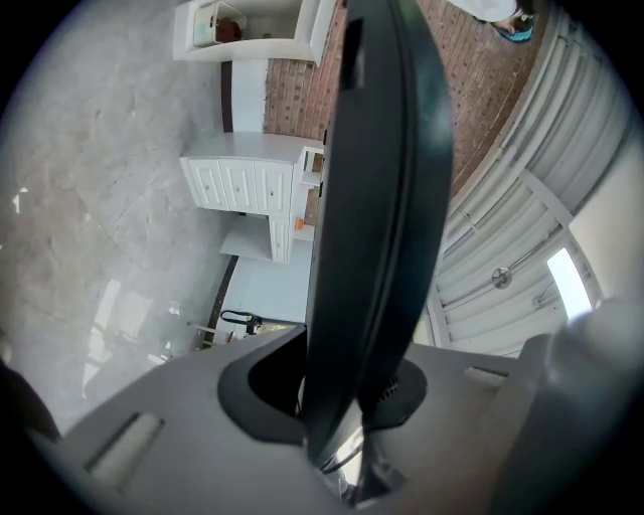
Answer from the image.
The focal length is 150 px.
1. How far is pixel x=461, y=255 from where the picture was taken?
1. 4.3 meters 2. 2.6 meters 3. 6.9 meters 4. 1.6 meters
4
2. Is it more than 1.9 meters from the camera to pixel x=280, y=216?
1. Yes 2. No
2
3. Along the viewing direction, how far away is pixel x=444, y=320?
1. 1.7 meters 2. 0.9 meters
1
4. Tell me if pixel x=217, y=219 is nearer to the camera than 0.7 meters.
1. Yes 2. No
2
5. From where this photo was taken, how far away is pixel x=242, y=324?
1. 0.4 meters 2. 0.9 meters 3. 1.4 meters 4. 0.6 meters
3
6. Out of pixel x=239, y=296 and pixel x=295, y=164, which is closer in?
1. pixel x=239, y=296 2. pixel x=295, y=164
2
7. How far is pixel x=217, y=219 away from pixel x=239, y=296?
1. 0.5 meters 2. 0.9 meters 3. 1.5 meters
2
